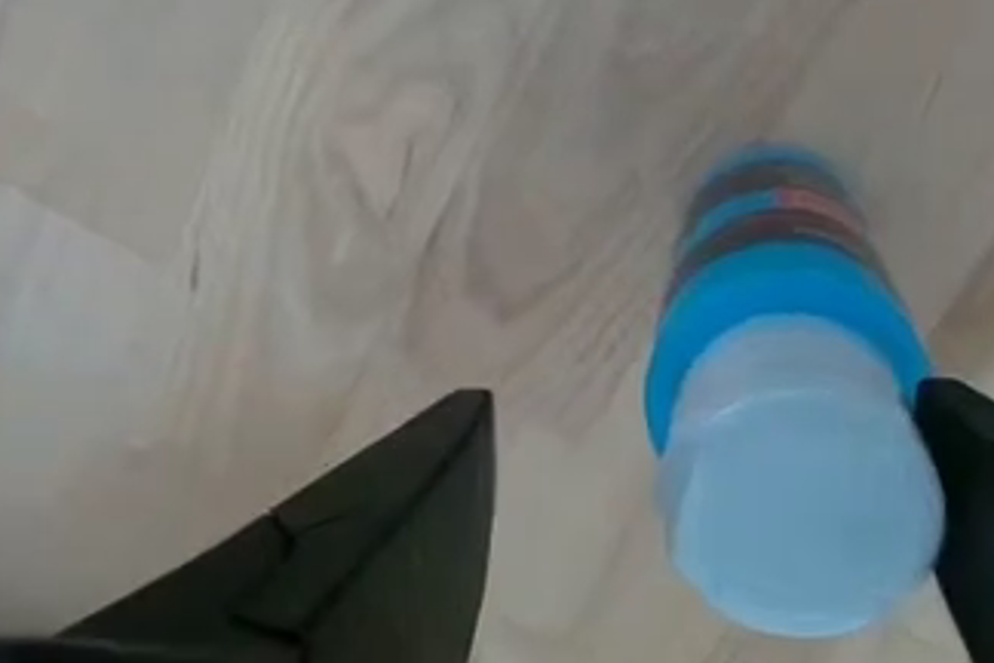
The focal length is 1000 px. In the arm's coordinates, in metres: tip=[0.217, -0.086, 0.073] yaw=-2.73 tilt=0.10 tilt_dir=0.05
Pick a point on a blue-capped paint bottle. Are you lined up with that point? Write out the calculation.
Blue-capped paint bottle: at (786, 400)
Spot straight below the gripper: (697, 423)
Error right in the image ≈ 0.009 m
Error up in the image ≈ 0.007 m
Image right, in the arm's axes = (cos(yaw), sin(yaw)) = (cos(-2.73), sin(-2.73)) = (-0.916, -0.400)
Image up, in the arm's axes = (-sin(yaw), cos(yaw)) = (0.400, -0.916)
Move = error right × image right + error up × image up = 0.009 × (-0.916, -0.400) + 0.007 × (0.400, -0.916) = (-0.005, -0.010) m
New position = tip + move = (0.217, -0.086) + (-0.005, -0.010) = (0.212, -0.096) m
Distance to move = √((-0.005)² + (-0.010)²) = 0.011 m
Lined up (within 0.02 m)? 0.011 < 0.02, so yes
